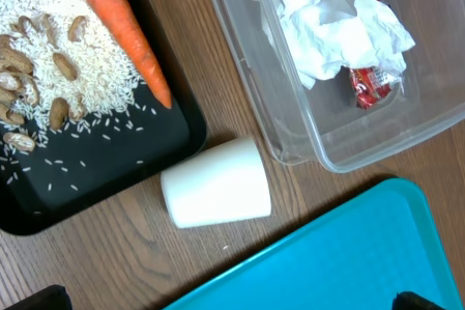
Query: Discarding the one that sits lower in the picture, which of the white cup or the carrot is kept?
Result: The carrot.
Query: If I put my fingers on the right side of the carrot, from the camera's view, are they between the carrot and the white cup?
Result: Yes.
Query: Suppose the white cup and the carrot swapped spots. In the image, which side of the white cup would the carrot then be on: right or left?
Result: Right.
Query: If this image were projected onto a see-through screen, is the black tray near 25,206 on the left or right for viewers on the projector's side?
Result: Left.
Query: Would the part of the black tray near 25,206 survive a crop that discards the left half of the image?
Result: No.
